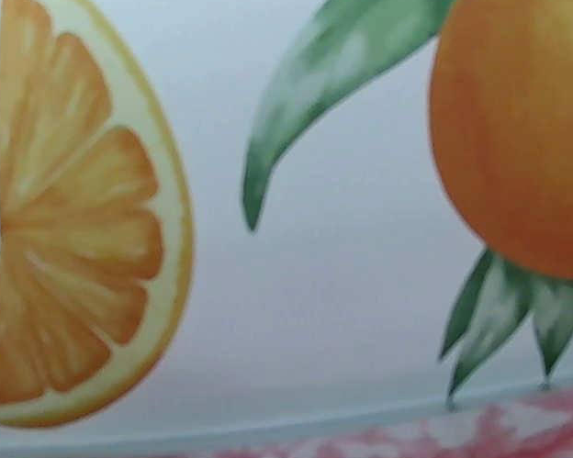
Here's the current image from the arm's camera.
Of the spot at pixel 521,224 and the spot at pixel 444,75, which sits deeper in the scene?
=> The spot at pixel 521,224
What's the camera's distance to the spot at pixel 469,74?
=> Approx. 0.315 meters
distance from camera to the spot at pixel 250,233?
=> Approx. 0.365 meters
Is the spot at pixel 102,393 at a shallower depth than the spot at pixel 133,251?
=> No
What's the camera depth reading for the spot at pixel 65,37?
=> Approx. 0.299 meters
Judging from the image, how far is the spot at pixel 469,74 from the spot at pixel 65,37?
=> Approx. 0.220 meters
